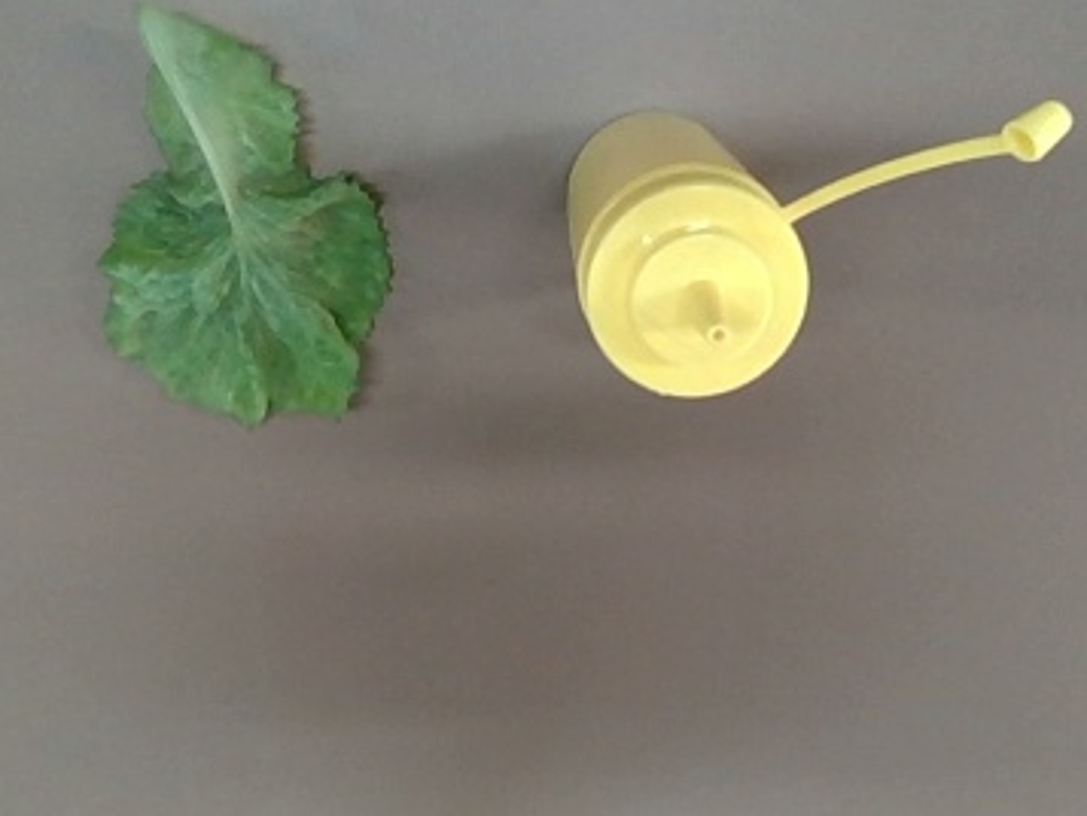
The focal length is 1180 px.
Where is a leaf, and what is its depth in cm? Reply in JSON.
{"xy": [248, 269], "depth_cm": 47.5}
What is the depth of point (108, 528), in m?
0.544
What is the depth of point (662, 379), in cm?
33.2
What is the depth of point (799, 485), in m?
0.520
